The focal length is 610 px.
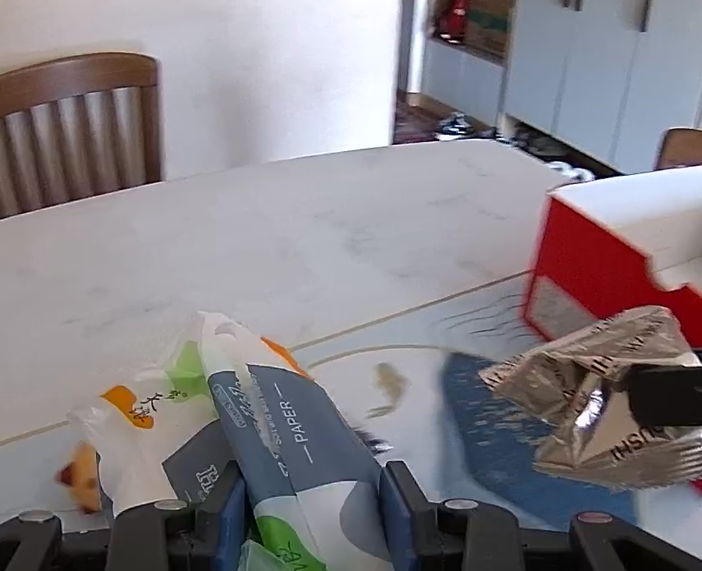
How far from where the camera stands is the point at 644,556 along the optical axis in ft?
0.26

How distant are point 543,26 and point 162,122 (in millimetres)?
1858

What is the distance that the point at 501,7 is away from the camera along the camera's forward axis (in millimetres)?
2563

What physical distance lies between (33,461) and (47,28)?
38.21 inches

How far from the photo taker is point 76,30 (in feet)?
3.35

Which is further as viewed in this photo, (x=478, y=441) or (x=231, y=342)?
(x=478, y=441)

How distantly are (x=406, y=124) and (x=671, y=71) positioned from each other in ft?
4.59

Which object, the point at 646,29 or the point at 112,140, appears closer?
the point at 112,140

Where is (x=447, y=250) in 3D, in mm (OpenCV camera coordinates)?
(86, -31, 546)

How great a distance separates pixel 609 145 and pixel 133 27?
190.2 cm

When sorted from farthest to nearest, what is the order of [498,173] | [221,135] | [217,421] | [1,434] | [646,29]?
[646,29]
[221,135]
[498,173]
[1,434]
[217,421]

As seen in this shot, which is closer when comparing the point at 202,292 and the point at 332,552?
the point at 332,552

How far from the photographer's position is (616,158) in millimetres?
2284

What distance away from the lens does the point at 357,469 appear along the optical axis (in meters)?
0.15

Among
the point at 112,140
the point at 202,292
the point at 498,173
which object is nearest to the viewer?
the point at 202,292

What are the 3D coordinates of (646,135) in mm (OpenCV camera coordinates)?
(1134, -588, 2124)

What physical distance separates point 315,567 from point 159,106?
1.14 metres

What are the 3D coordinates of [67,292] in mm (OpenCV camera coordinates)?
(-227, 3, 459)

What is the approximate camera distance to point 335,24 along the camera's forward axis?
1306mm

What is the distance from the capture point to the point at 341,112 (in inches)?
56.66

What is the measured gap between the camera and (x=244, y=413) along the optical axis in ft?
0.51

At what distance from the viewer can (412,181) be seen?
665 mm

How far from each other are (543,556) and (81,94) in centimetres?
118.5
